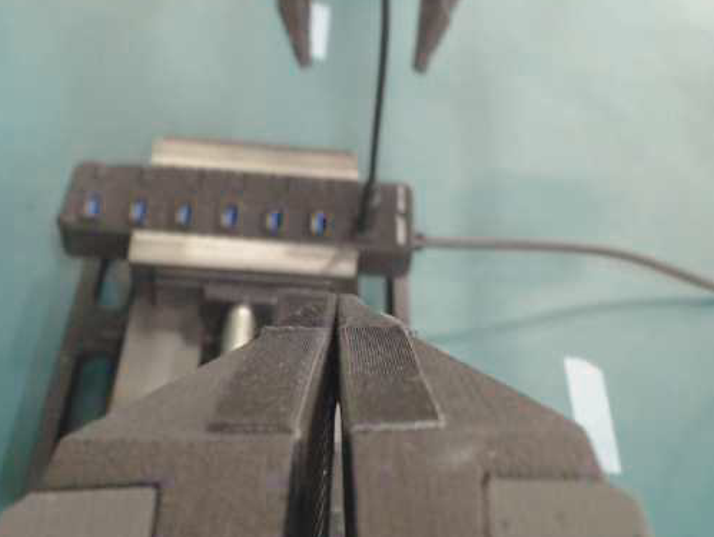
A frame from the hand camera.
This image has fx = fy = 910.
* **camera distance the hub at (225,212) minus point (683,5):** -253 mm.
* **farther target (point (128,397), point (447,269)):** Point (447,269).
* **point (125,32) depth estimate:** 574 mm.
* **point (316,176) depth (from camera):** 435 mm.
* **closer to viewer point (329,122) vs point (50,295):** Point (50,295).
